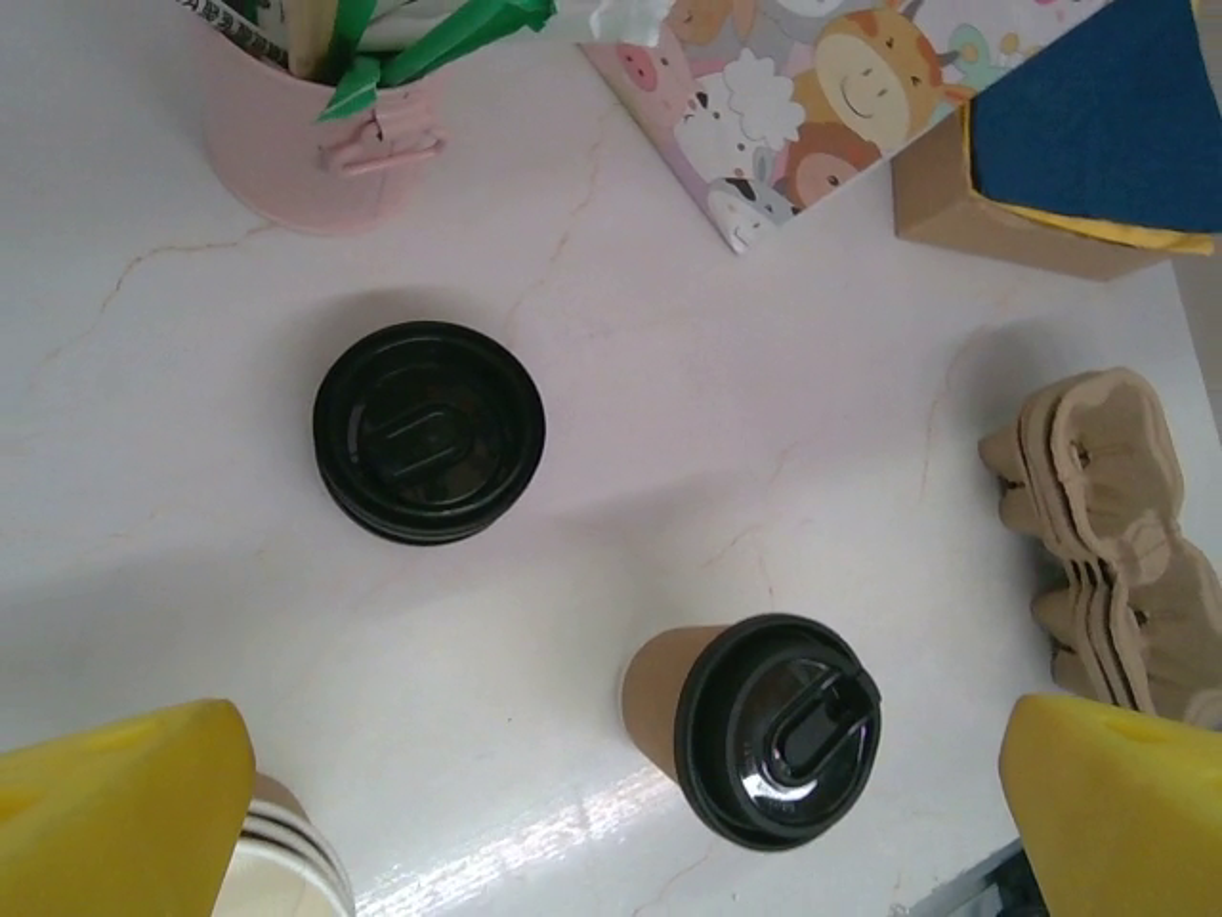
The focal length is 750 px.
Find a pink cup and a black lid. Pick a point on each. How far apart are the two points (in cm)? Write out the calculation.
Pink cup: pixel (333, 176), depth ≈ 28.1 cm
Black lid: pixel (426, 411), depth ≈ 30.3 cm
Difference across the image ≈ 9.3 cm
Depth difference = 30.3 - 28.1 = 2.2 cm
Straight-line distance = sqrt(difference across the image^2 + depth difference^2) = sqrt(9.3^2 + 2.2^2) = 9.6 cm
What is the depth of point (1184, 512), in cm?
55.5
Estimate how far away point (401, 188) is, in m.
0.323
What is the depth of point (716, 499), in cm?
39.7
